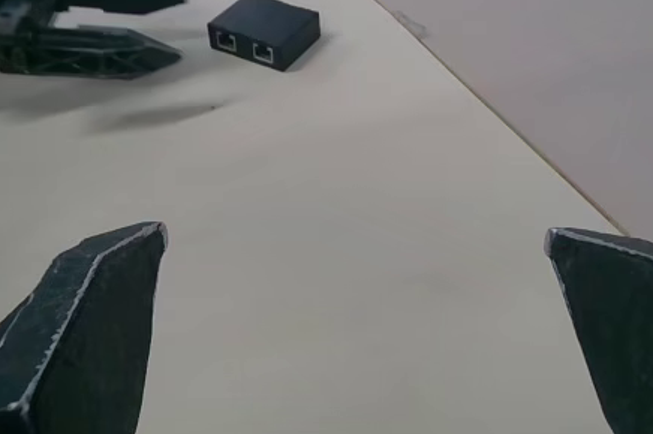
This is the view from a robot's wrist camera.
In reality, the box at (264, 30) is 6.0cm wide.
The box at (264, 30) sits 34.9cm from the camera.
